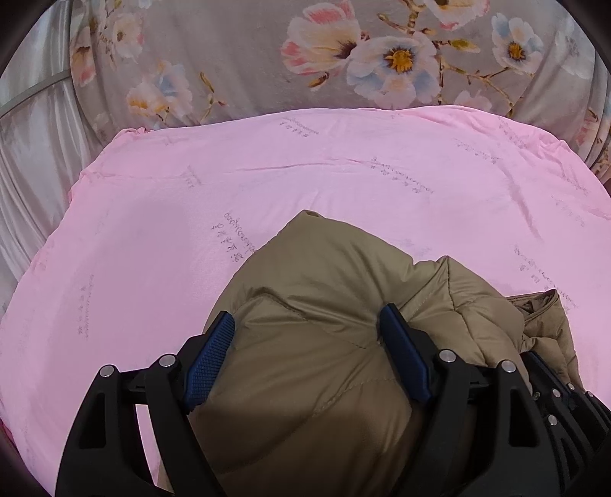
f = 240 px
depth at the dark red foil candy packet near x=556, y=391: Can't see any dark red foil candy packet.
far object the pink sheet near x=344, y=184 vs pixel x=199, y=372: The pink sheet near x=344, y=184.
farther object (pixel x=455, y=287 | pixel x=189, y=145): Pixel x=189, y=145.
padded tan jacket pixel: x=306, y=382
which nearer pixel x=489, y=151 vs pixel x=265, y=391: Pixel x=265, y=391.
